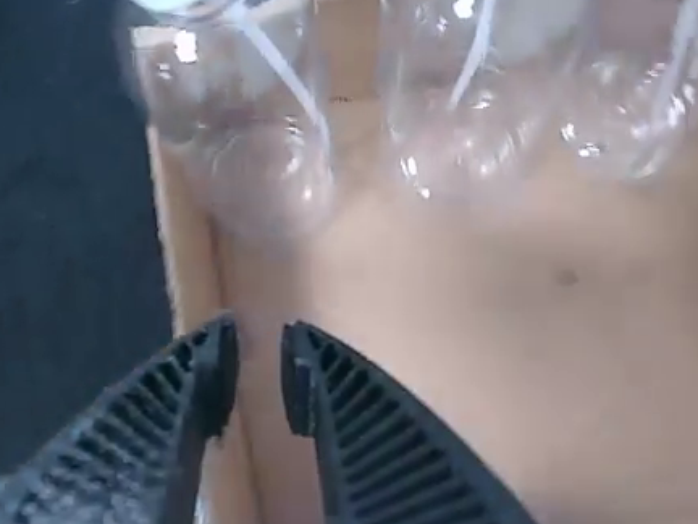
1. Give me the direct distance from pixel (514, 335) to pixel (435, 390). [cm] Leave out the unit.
2.8
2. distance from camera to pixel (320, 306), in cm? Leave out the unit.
22.1
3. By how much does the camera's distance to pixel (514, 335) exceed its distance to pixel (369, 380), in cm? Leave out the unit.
9.5
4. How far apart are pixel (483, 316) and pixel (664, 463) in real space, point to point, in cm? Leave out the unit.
6.1
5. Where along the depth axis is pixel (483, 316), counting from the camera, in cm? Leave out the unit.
21.5
